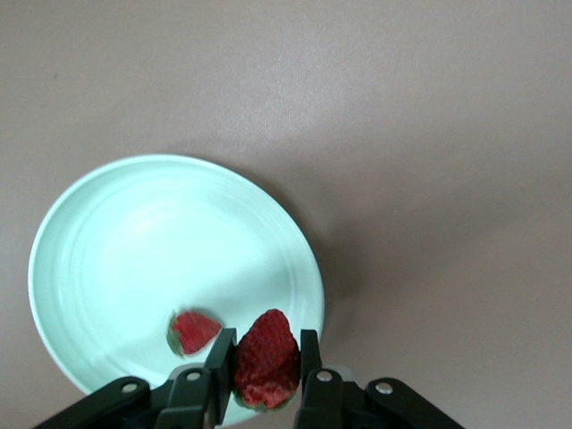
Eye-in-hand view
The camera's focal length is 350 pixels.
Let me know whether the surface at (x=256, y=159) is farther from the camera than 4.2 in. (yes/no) Yes
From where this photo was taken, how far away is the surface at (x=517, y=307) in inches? Approximately 9.6 in
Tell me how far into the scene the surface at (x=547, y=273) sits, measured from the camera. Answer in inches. Approximately 9.4 in
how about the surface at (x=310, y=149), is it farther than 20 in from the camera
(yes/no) No
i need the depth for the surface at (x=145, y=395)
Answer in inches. Approximately 4.3 in
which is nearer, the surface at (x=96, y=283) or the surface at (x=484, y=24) The surface at (x=484, y=24)
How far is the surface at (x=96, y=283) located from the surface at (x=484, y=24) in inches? Approximately 12.1 in
